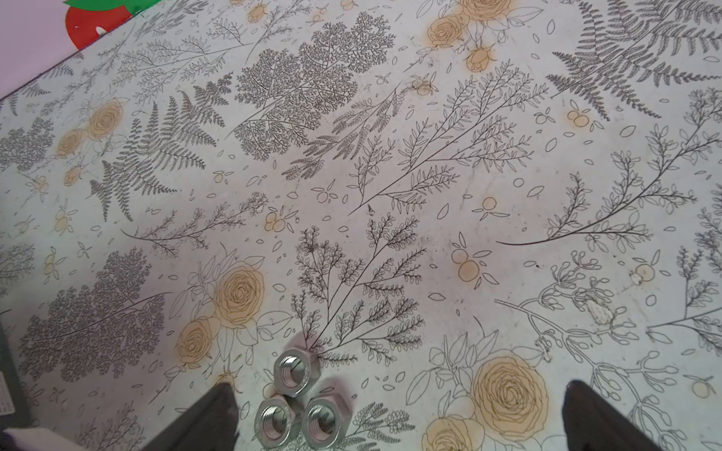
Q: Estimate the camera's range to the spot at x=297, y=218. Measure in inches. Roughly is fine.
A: 10in
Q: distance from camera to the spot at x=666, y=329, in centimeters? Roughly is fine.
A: 16cm
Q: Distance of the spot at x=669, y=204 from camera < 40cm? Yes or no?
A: yes
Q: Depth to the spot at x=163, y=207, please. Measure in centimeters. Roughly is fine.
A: 30cm
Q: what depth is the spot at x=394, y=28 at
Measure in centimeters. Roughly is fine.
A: 27cm
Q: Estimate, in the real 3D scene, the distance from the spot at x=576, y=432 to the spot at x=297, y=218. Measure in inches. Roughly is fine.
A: 8in
